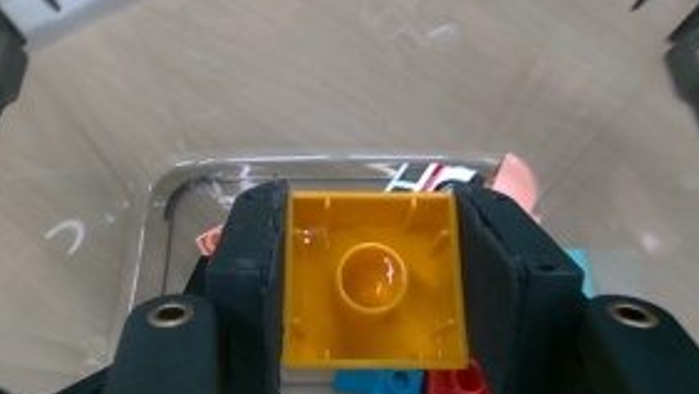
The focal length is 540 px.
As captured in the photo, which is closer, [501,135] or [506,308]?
[506,308]

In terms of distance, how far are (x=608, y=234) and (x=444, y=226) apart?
152mm

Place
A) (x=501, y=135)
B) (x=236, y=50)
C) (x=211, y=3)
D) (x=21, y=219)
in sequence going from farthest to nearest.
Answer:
(x=501, y=135) → (x=236, y=50) → (x=211, y=3) → (x=21, y=219)

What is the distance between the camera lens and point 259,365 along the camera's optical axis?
3.01 inches

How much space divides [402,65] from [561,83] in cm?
6.7

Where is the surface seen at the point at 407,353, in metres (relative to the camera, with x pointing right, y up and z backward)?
(0.010, -0.028, -0.096)

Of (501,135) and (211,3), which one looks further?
(501,135)

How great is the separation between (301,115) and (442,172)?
7.5 cm

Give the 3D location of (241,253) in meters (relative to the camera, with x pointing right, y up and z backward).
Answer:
(-0.016, -0.008, -0.077)

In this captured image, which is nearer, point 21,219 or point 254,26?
point 21,219

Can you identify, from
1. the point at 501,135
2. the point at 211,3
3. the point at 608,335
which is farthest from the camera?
the point at 501,135

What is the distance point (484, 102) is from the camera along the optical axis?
250mm

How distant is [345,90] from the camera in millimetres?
244

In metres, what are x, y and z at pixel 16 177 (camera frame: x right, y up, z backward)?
(-0.111, 0.007, -0.174)

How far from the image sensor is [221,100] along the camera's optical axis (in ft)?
0.81

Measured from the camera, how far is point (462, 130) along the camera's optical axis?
0.27m

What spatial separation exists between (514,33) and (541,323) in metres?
0.16

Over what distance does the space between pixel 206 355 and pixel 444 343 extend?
4.7cm

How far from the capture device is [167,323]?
0.222 feet

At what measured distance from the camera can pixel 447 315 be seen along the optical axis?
3.79 inches

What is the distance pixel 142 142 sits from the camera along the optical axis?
25.1 cm

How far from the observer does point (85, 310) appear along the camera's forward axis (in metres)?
0.24

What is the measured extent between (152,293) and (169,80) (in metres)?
0.10
